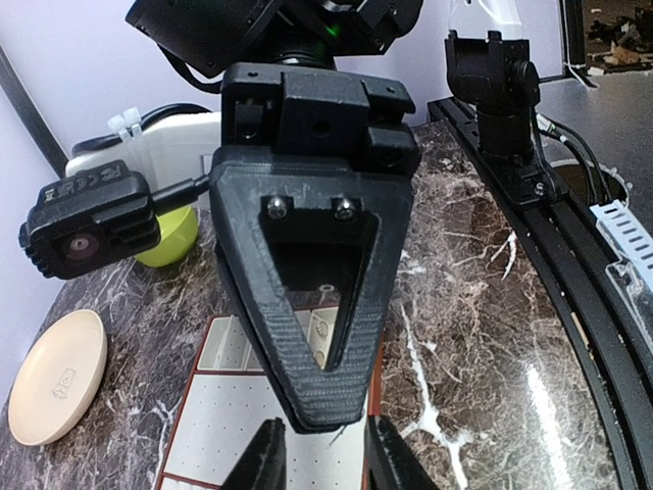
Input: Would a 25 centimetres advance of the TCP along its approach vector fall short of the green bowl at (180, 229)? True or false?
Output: true
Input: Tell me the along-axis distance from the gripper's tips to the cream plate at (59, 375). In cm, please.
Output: roughly 18.6 centimetres
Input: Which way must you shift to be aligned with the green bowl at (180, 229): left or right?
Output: left
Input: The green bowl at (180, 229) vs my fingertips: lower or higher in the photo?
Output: higher
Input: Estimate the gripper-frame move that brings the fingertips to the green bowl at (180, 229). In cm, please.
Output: 17.4 centimetres left, 6.0 centimetres down, 31.9 centimetres forward
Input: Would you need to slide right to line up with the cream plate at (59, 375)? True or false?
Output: false
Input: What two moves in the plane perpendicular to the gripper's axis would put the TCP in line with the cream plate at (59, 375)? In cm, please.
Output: 33.9 centimetres left, 20.7 centimetres down
